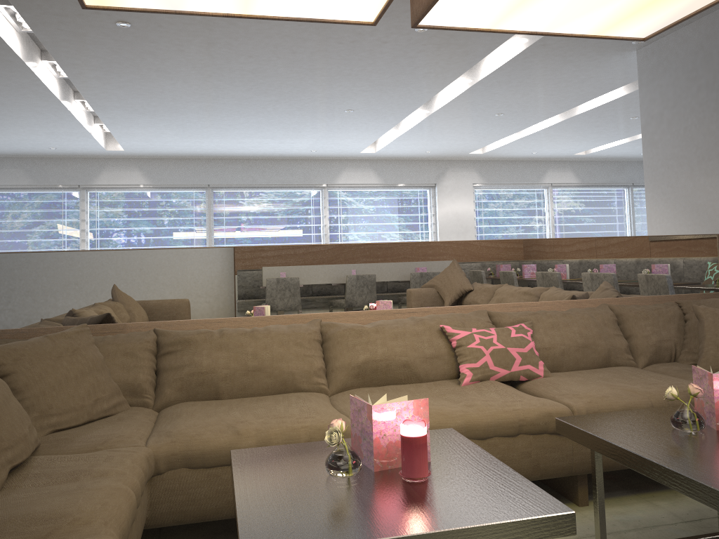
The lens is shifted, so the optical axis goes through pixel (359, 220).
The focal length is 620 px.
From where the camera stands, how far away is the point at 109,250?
2708mm

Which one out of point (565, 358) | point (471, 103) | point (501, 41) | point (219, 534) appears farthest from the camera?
point (471, 103)

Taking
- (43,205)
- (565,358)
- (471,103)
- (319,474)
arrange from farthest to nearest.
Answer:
1. (43,205)
2. (471,103)
3. (565,358)
4. (319,474)

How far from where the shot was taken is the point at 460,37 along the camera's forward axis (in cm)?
446

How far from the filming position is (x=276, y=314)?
2855 millimetres

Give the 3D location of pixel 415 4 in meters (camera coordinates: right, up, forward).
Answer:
(0.23, 0.89, 2.56)

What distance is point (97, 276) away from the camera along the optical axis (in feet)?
8.82

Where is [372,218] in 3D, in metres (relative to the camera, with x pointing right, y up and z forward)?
(0.21, 0.03, 9.86)

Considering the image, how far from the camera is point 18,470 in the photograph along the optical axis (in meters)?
1.64

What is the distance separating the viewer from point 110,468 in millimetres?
1652

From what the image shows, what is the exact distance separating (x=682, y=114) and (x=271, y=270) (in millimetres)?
3267

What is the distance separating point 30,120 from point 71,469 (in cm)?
580

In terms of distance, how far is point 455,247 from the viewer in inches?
121

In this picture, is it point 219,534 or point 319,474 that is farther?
point 219,534

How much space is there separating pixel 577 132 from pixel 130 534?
25.2 feet

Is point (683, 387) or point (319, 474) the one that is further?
point (683, 387)

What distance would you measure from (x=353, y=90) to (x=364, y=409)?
14.9 feet

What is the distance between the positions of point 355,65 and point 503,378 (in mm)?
3158

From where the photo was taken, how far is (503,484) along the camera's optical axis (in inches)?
54.9

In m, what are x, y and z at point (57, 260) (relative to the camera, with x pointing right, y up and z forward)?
(-1.29, -0.17, 2.66)

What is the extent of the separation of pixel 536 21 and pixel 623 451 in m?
1.75

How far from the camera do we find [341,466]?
1.46 metres
